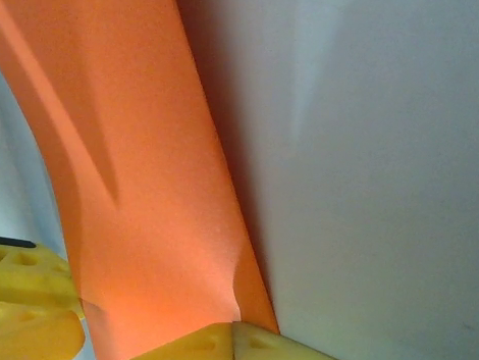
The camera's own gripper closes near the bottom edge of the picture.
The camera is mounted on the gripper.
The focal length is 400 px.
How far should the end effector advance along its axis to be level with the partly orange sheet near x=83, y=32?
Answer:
3.1cm
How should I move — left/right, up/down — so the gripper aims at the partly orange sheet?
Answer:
3.6cm left, then 6.6cm up
